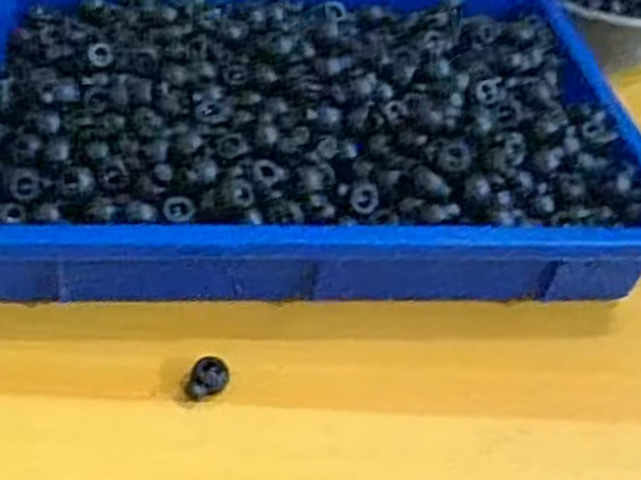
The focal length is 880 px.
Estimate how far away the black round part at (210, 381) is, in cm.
40.3
